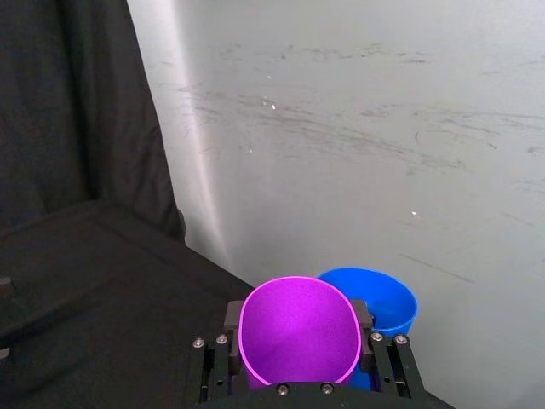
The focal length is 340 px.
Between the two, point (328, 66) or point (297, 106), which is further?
point (297, 106)

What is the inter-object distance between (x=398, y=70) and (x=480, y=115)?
0.132 m

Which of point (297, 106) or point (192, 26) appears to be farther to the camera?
point (192, 26)

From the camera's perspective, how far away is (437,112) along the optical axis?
1.566ft

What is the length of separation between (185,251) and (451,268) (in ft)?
1.466

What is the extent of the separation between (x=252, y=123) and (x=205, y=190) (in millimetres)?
349

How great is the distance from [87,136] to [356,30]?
615 mm

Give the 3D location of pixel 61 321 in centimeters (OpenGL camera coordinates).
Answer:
(-27.9, -15.5, -44.1)

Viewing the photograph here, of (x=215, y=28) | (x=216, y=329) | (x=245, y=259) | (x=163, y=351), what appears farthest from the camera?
(x=245, y=259)

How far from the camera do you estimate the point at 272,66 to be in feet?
2.172

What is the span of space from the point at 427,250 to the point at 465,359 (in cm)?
22.1

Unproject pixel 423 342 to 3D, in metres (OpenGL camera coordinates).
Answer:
(0.299, -0.270, -0.655)

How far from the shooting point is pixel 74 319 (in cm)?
44.4

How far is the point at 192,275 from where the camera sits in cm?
51.5

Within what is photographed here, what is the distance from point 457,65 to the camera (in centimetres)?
43.8

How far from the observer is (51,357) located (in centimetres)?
39.2

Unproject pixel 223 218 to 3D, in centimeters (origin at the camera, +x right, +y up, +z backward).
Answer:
(-14.8, -4.1, -103.1)

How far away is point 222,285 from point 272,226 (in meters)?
0.384

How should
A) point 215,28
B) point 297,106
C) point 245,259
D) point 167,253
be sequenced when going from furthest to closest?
point 245,259 > point 215,28 > point 297,106 > point 167,253

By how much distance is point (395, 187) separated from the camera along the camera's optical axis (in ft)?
1.871

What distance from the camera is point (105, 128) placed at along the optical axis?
2.555 feet

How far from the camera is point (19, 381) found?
1.202 feet
